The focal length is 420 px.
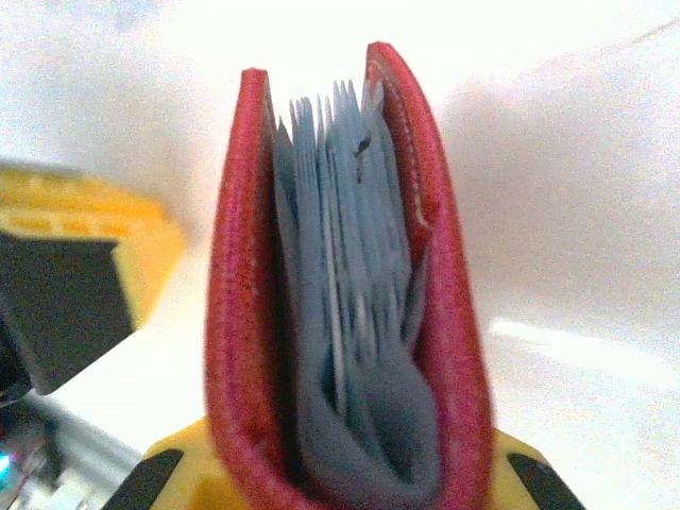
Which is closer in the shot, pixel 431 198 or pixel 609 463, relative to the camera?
pixel 431 198

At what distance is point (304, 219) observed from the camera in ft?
0.198

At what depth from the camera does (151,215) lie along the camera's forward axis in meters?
0.178

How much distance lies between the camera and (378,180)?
6.2 cm

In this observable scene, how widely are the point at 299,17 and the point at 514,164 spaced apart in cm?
8.1

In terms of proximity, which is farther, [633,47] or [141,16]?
[141,16]

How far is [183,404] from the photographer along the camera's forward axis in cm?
22.0

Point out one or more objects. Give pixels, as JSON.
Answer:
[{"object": "wallet", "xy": [236, 276]}]

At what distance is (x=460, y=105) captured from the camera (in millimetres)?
117

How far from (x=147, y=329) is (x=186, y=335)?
0.097 feet

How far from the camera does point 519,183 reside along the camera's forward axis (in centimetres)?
11.5

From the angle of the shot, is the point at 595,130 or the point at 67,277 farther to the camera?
the point at 67,277

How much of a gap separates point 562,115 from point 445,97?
31 mm

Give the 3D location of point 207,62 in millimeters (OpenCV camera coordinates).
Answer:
(-48, -71, 152)

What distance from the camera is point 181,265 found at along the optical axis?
190mm

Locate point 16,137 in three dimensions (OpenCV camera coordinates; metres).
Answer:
(-0.173, -0.063, 0.222)

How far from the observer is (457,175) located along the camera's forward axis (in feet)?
0.402

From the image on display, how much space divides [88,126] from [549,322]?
0.682 feet
